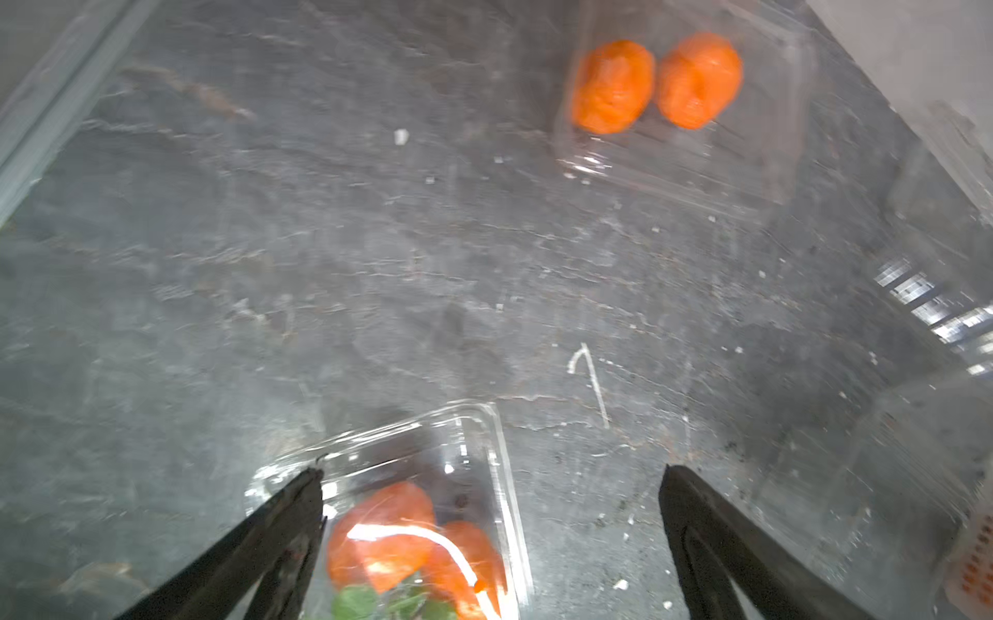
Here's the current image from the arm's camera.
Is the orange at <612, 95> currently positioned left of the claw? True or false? false
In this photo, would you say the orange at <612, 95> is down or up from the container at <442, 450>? up
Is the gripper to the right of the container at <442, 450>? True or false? true
